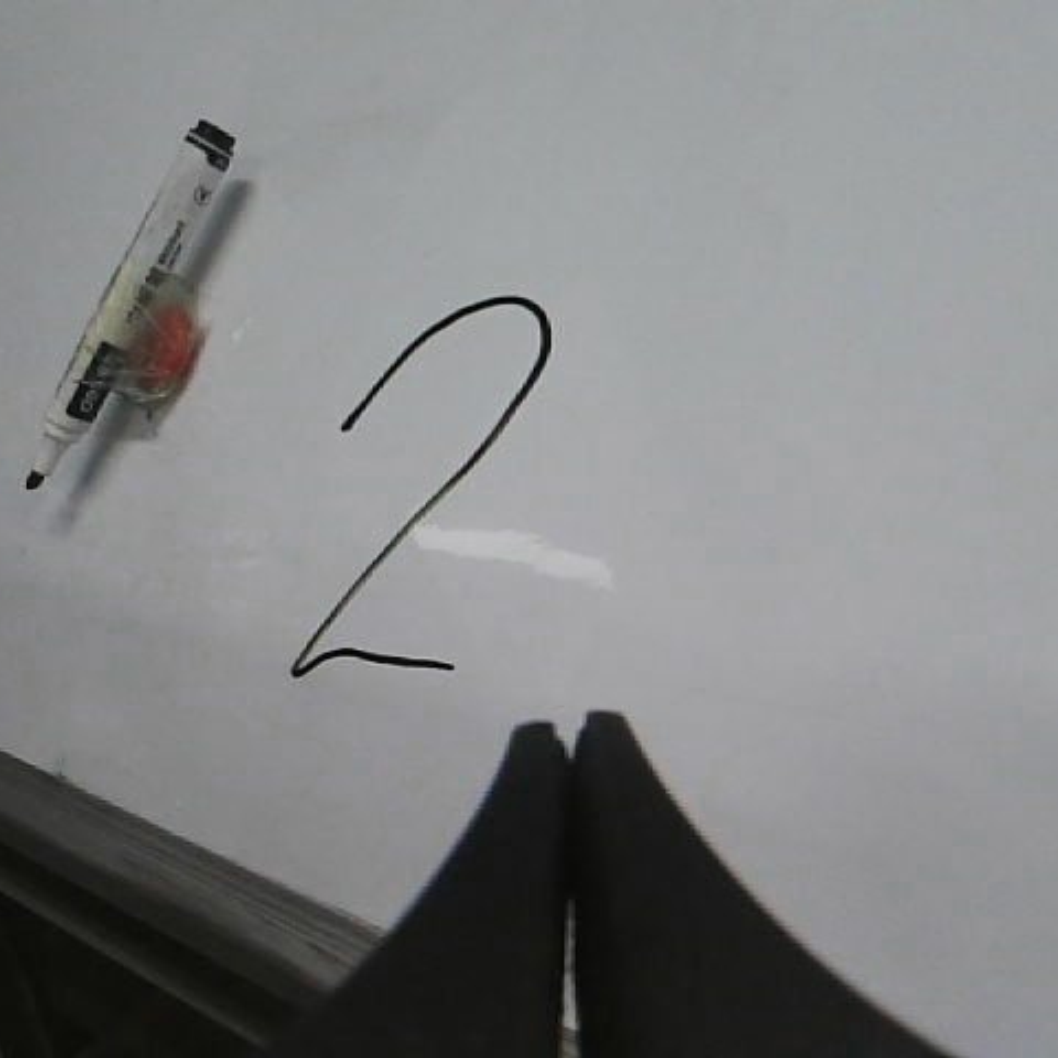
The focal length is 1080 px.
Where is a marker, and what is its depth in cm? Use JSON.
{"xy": [175, 214], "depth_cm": 36.1}
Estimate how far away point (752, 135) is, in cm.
30.0
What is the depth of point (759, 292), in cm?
28.9
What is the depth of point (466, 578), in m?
0.31
